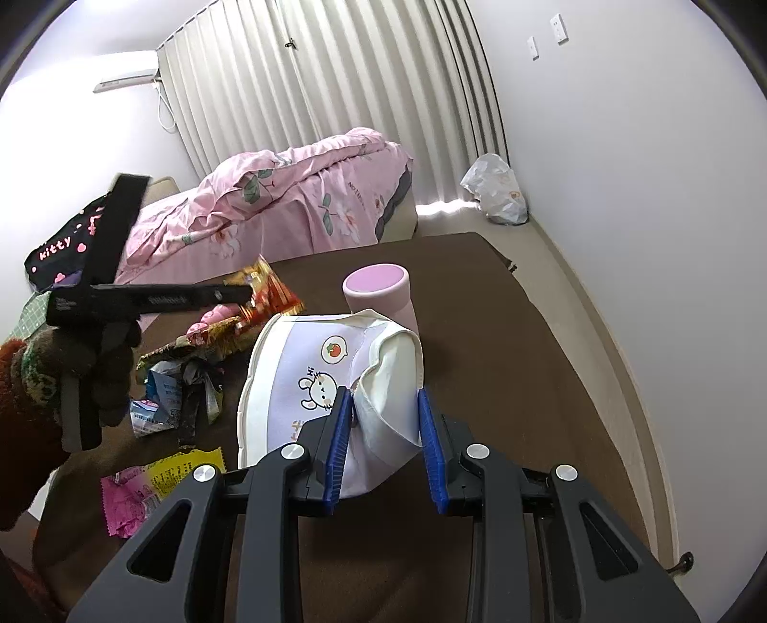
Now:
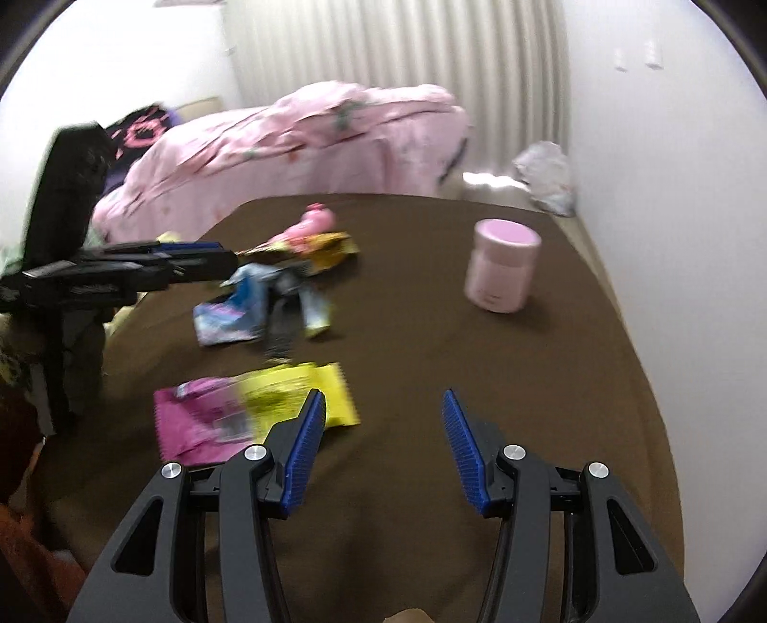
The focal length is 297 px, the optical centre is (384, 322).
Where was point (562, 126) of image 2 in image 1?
[499, 135]
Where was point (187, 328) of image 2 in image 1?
[128, 422]
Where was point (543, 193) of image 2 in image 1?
[494, 207]
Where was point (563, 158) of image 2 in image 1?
[505, 167]
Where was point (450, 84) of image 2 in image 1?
[386, 120]
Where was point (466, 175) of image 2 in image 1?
[419, 208]
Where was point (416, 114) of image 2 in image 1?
[336, 163]
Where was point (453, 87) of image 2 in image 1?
[390, 122]
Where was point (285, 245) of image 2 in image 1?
[189, 339]
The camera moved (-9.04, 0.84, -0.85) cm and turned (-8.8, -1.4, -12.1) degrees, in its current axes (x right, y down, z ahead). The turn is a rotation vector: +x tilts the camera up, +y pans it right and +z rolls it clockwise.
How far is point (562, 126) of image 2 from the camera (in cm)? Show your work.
Same point in image 1: (499, 135)
Lens distortion: too large to triangulate
Estimated depth ≈ 142.9 cm
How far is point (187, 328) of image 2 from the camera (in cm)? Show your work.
Same point in image 1: (128, 422)
Lens distortion: too large to triangulate
Estimated depth ≈ 23.4 cm
